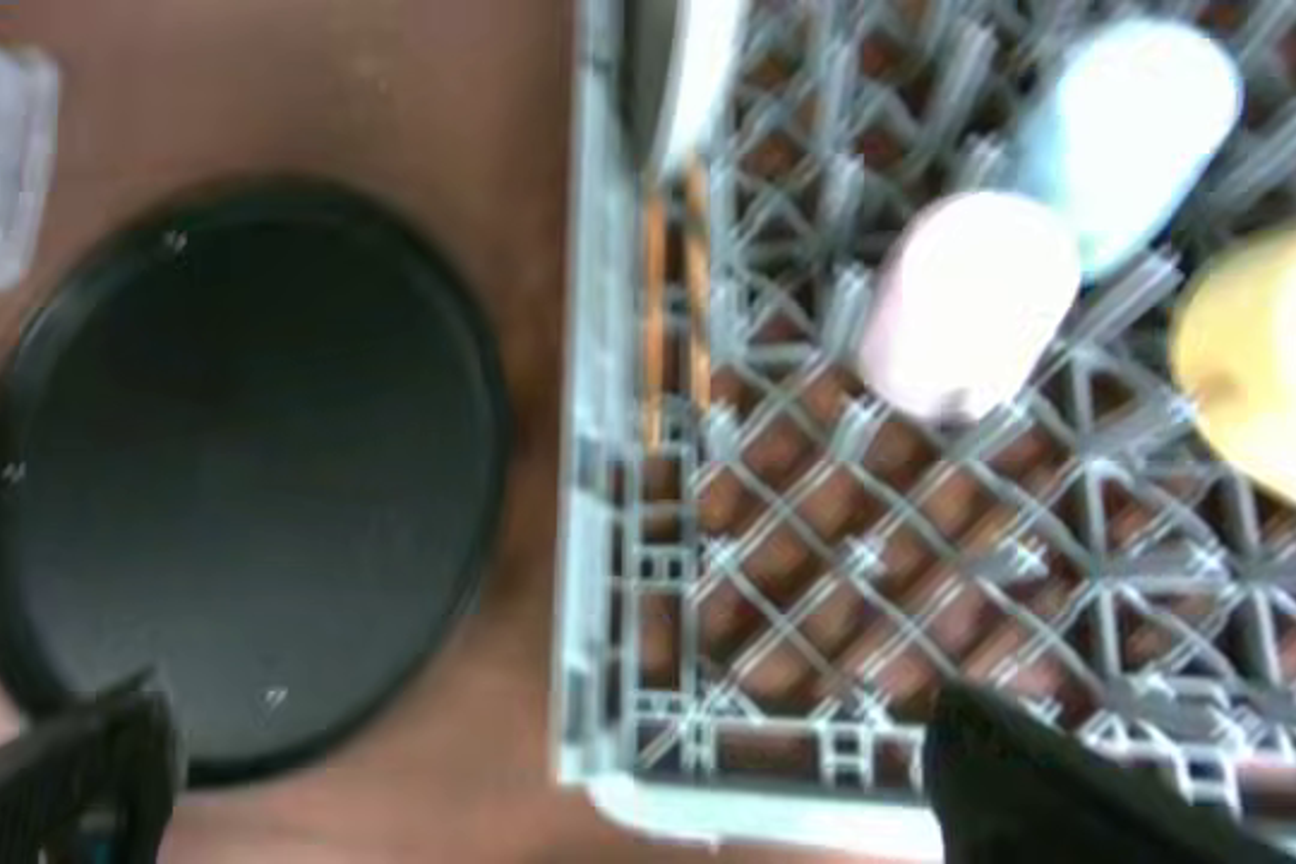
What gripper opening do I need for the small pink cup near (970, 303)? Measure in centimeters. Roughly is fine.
6 centimeters
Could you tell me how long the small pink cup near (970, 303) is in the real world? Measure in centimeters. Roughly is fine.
10 centimeters
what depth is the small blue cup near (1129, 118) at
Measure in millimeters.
277 millimeters
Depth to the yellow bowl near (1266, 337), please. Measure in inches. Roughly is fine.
11 inches
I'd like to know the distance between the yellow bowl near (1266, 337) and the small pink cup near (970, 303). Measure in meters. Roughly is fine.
0.10 meters
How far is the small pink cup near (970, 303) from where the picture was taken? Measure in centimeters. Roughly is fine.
28 centimeters
